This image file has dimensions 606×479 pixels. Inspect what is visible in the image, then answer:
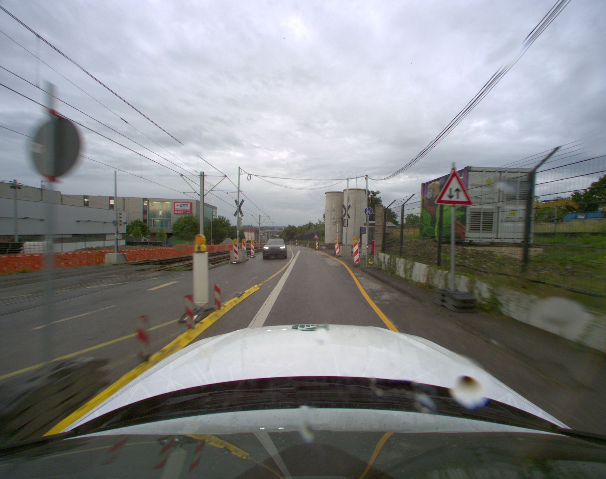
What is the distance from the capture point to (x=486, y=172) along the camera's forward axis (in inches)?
309

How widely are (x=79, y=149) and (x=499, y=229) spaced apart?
10618mm

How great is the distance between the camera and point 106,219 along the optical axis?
41.8 meters

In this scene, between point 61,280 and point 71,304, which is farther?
point 61,280

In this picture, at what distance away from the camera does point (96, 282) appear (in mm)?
8418

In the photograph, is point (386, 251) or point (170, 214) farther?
point (170, 214)

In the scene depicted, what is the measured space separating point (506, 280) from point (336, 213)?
3130 cm

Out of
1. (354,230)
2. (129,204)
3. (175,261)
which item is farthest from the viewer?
(129,204)

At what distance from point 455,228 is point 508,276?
14.7ft

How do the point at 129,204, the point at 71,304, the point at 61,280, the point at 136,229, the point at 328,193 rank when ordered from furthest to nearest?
the point at 129,204, the point at 136,229, the point at 328,193, the point at 61,280, the point at 71,304

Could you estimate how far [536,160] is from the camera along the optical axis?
4039 millimetres

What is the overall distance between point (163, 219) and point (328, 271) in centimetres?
8432

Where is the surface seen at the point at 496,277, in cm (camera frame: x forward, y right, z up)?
(473, 395, -82)

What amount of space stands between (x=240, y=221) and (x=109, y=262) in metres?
9.54

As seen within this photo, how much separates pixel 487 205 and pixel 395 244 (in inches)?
162

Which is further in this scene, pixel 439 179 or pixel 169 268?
pixel 169 268

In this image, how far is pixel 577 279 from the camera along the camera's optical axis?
3.89m

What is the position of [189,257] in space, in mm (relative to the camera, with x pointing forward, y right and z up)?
(22340, -11569, -1888)

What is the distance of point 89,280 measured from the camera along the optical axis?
338 inches

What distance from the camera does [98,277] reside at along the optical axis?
947 cm

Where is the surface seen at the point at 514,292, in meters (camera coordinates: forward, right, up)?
(3.98, 3.65, -0.94)

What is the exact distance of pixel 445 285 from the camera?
578 centimetres

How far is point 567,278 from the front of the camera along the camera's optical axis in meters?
3.54
